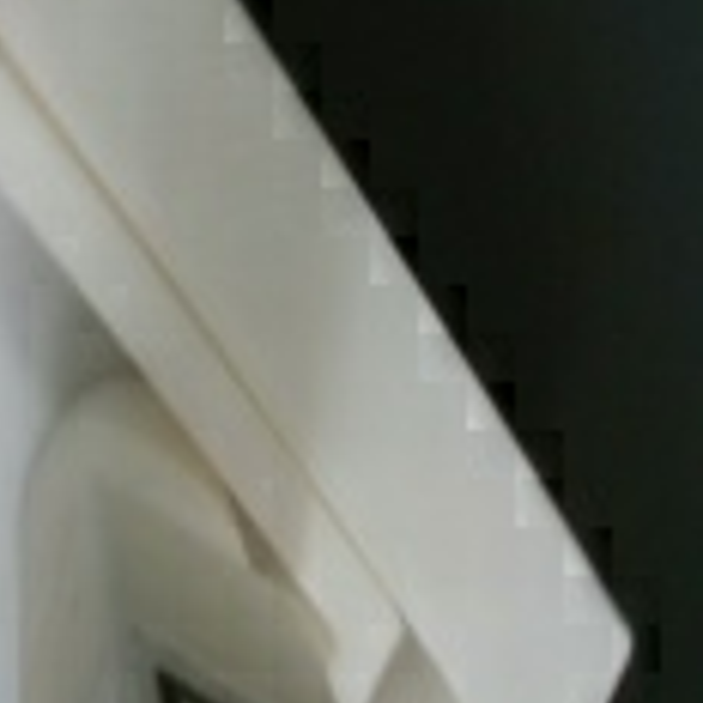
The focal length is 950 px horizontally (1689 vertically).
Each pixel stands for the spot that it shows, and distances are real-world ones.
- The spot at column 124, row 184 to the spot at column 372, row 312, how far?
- Taking depth into account, the spot at column 124, row 184 and the spot at column 372, row 312 are 34 millimeters apart.
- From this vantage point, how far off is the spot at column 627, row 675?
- The camera sees the spot at column 627, row 675 at a depth of 185 millimeters.
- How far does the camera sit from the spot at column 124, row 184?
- The distance between the lens and the spot at column 124, row 184 is 113 millimeters.
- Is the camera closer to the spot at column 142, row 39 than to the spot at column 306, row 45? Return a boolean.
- True
